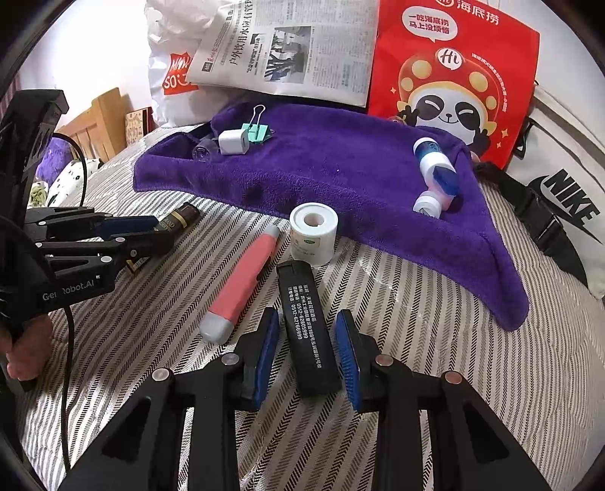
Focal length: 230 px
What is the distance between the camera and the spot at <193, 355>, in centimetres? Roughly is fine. 11 centimetres
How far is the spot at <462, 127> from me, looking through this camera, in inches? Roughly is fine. 9 inches
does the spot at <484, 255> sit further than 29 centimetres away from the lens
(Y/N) N
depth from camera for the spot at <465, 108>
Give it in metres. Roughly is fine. 0.21 metres
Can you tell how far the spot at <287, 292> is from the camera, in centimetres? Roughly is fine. 13 centimetres
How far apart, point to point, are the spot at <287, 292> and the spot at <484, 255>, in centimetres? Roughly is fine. 13 centimetres
